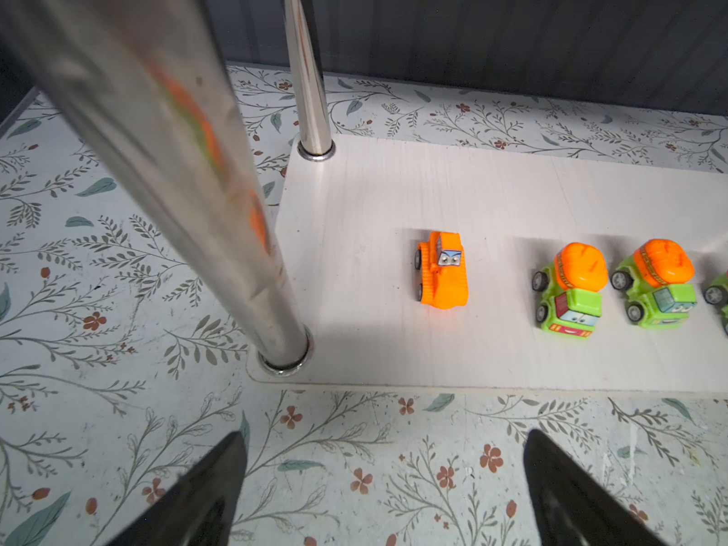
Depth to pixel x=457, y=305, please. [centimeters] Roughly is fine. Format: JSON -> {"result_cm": 19}
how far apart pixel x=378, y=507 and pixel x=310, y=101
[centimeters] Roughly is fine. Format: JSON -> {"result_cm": 26}
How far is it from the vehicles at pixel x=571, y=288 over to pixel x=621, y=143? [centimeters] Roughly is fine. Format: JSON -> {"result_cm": 37}
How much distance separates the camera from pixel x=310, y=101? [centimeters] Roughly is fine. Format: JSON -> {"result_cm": 22}
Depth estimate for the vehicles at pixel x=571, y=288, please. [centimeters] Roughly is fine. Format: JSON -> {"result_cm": 18}
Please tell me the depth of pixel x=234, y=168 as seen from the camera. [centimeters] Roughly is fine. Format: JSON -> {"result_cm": 7}
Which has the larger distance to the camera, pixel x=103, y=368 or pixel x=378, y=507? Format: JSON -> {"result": "pixel x=103, y=368"}
